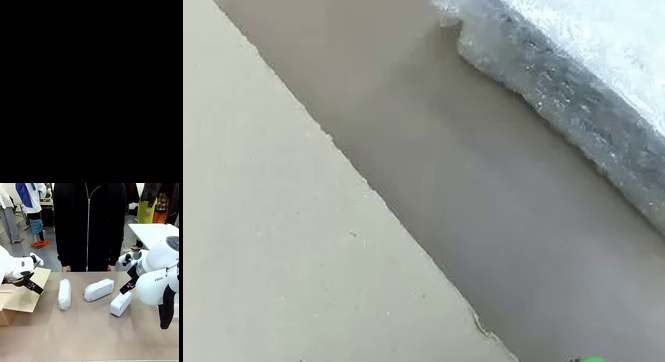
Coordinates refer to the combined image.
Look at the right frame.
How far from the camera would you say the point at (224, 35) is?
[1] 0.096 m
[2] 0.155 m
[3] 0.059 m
2
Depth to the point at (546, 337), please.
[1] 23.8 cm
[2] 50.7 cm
1
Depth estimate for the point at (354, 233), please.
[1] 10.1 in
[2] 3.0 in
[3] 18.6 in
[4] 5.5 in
4
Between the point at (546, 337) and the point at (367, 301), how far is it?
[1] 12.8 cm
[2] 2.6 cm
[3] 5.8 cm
1
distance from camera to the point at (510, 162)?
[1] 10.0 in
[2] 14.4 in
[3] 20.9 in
1
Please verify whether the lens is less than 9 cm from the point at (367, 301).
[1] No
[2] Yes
1
